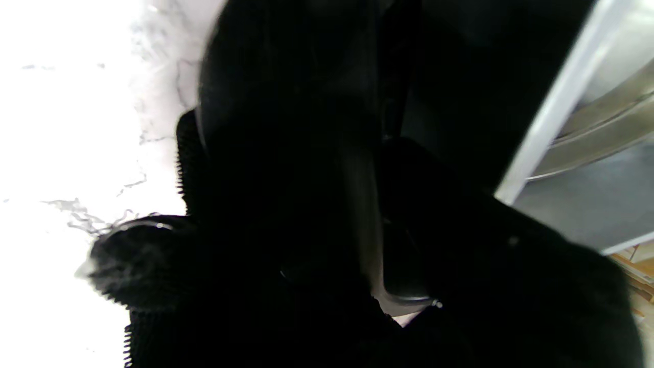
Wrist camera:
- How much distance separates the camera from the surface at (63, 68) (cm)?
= 8.4
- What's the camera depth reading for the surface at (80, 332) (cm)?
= 17.6
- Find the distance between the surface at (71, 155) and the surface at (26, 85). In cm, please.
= 2.7
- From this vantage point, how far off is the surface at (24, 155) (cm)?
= 9.7
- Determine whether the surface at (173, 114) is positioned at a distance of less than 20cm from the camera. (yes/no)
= Yes.
